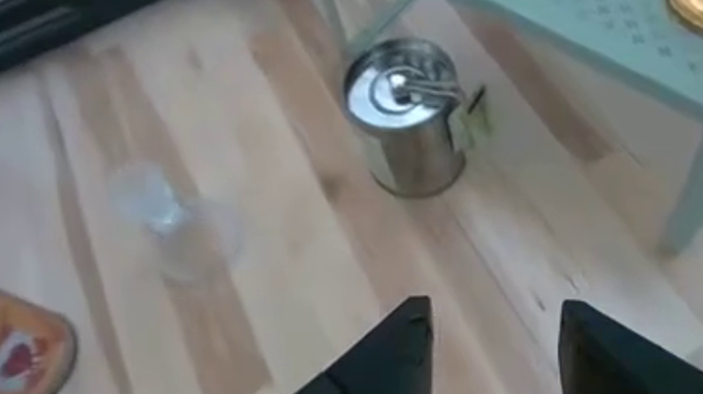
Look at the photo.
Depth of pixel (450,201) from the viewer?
Close to 44.4cm.
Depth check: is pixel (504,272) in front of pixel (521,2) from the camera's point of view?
no
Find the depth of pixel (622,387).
It's about 7.1cm away.
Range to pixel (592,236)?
Estimated at 40.2cm.
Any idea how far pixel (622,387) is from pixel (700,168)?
About 27.8cm, straight-line.
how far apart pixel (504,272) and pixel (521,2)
It's about 18.0cm.
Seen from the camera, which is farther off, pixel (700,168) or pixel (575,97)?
Pixel (575,97) is the more distant one.
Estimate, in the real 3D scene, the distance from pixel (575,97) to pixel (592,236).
Estimated: 12.4cm.
